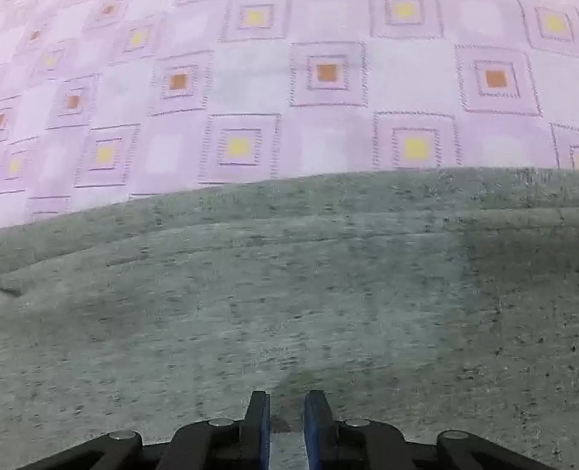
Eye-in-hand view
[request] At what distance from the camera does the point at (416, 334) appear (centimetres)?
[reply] 14.3cm
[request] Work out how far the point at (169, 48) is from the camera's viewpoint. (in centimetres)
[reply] 23.7cm
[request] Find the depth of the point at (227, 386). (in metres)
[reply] 0.153m
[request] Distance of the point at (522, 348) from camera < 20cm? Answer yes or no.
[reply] yes
